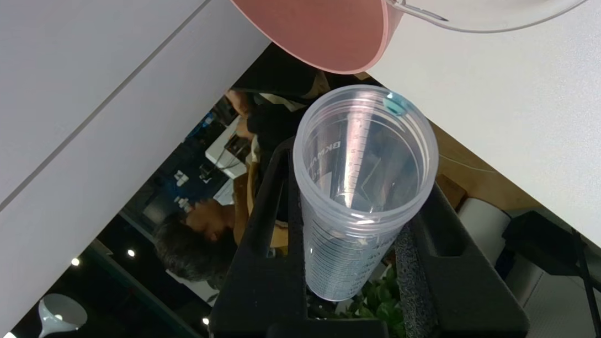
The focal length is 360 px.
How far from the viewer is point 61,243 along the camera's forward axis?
0.545 meters

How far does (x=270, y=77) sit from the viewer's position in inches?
39.57

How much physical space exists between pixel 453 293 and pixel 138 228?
315.9 cm

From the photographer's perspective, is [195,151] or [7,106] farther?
[195,151]

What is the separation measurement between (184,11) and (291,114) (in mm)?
674

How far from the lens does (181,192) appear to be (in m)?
2.964

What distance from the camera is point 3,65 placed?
10.06 inches

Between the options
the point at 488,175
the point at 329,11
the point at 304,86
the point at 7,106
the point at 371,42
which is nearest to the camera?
the point at 371,42

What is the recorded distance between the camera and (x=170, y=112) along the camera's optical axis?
1.787 ft

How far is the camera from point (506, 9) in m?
0.085

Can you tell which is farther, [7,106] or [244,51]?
[244,51]

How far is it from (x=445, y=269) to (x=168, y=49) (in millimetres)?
409

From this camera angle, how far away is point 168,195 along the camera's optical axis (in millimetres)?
2947

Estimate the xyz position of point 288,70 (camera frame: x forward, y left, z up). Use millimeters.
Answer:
(1021, 32, 285)

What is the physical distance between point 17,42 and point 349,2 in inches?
9.18

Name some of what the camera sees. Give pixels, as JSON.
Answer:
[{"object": "clear graduated tube", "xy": [352, 250]}]

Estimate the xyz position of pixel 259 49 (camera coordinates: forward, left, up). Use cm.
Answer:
(75.9, 8.8, 25.5)

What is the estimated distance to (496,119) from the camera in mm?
292
